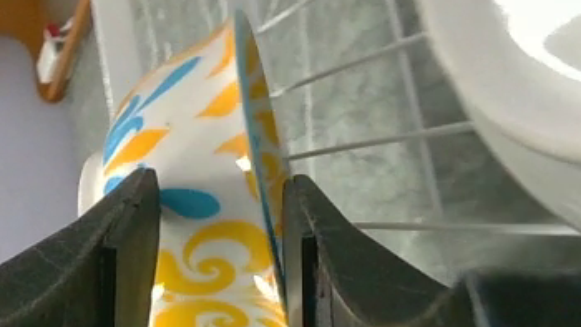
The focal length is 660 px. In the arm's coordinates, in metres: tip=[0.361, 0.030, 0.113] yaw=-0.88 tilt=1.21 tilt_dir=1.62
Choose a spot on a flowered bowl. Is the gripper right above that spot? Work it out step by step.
Flowered bowl: pixel (196, 122)
Going straight down, the gripper lands at: (234, 178)
Offset right in the picture ≈ -0.010 m
Offset up in the picture ≈ 0.011 m
Picture right, in the arm's axes = (cos(yaw), sin(yaw)) = (cos(-0.88), sin(-0.88)) = (0.637, -0.771)
Picture up, in the arm's axes = (-sin(yaw), cos(yaw)) = (0.771, 0.637)
Move = offset right * picture right + offset up * picture up = -0.010 * (0.637, -0.771) + 0.011 * (0.771, 0.637) = (0.002, 0.015) m
New position = tip + move = (0.361, 0.030) + (0.002, 0.015) = (0.363, 0.045) m
Length of the move = sqrt(0.002^2 + 0.015^2) = 0.015 m
Lined up (within 0.02 m)? 0.015 < 0.02, so yes
